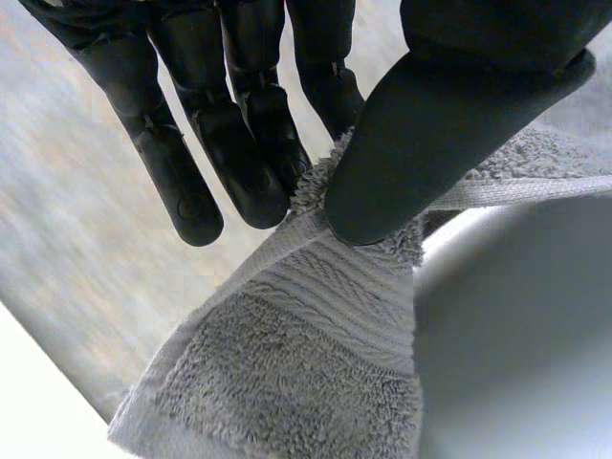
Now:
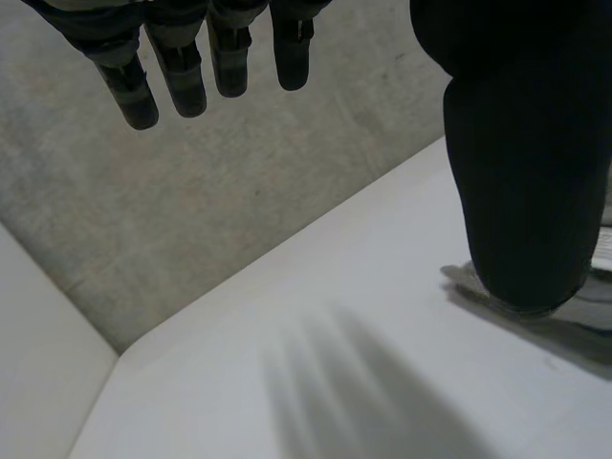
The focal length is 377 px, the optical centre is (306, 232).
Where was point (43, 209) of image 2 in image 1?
[49, 285]
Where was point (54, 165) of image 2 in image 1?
[63, 237]
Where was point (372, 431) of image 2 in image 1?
out of view
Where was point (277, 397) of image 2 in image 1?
out of view
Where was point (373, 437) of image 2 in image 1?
out of view
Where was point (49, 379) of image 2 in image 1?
out of view
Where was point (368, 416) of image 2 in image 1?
out of view
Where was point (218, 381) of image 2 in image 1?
out of view
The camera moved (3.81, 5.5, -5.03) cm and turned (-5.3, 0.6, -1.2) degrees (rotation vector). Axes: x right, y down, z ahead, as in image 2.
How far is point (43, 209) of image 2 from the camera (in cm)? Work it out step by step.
Same point in image 1: (49, 285)
Lens distortion: small
Corrected for the turn = (49, 285) rotated by (5.3, -0.6, 1.2) degrees = (45, 245)
Disparity in y = 245 - 209 = 36 px
Pixels from centre = 245 - 232 = 13 px
Depth = (focal length * move down - pixels from centre * move ahead) / disparity = (377 * 5.5 - 13 * (-5.03)) / 36 = (2073.5 - (-65.39)) / 36 = 2138.89 / 36 = 59.4 cm
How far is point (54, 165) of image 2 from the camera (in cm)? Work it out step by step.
Same point in image 1: (63, 237)
Lens distortion: small
Corrected for the turn = (63, 237) rotated by (5.3, -0.6, 1.2) degrees = (57, 197)
Disparity in y = 197 - 165 = 32 px
Pixels from centre = 197 - 232 = -35 px
Depth = (focal length * move down - pixels from centre * move ahead) / disparity = (377 * 5.5 - (-35) * (-5.03)) / 32 = (2073.5 - 176.05) / 32 = 1897.45 / 32 = 59.3 cm
